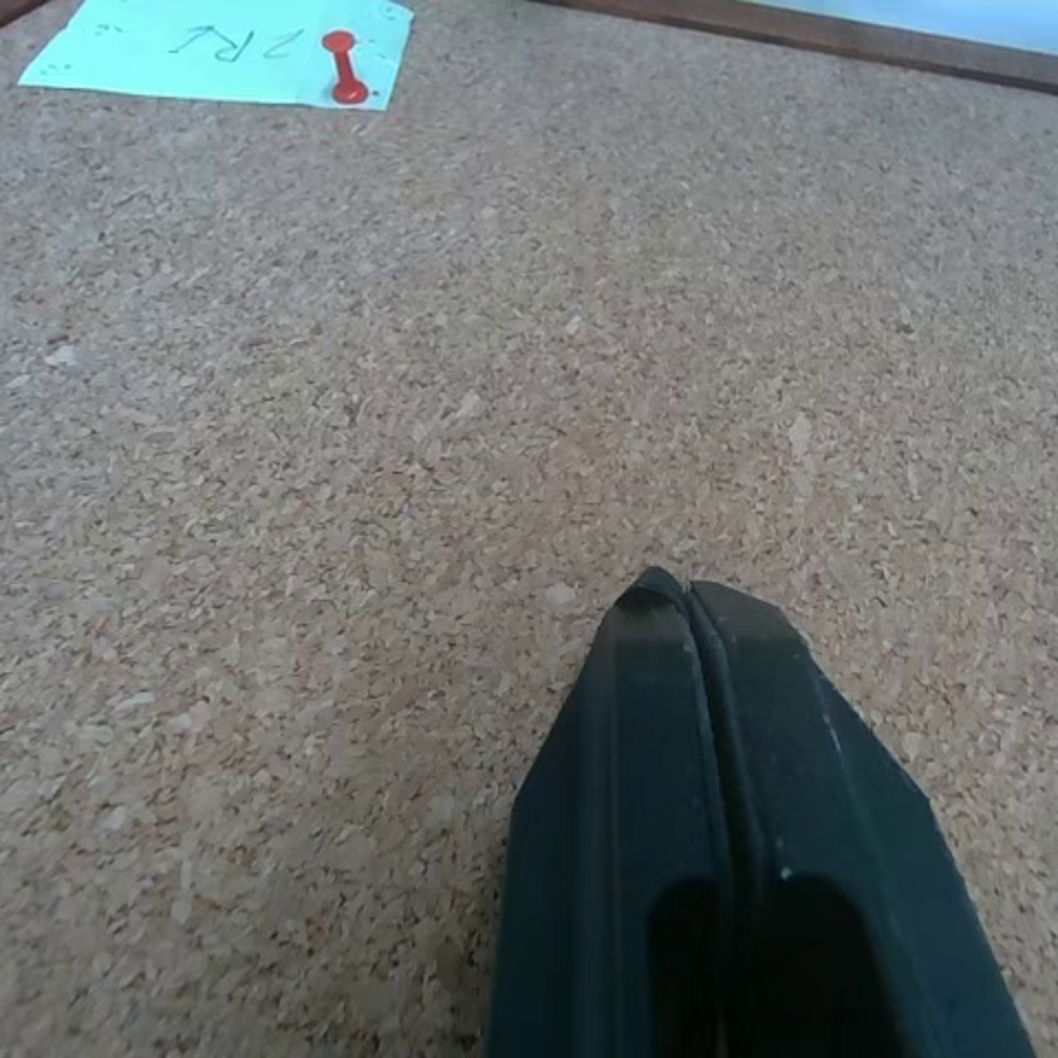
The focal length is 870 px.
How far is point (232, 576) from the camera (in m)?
0.11
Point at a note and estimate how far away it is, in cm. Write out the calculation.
Pixel: (217, 38)
Edge pixels: (51, 39), (401, 57)
Span in the image = sqrt((401 - 51)**2 + (57 - 39)**2) = 350 px
Actual span ~ 7.6 cm
Distance from the camera = focal length * actual span / span in the image = 870 * 7.6 / 350 = 18.9 cm
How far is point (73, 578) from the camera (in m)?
0.10
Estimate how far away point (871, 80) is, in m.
0.21
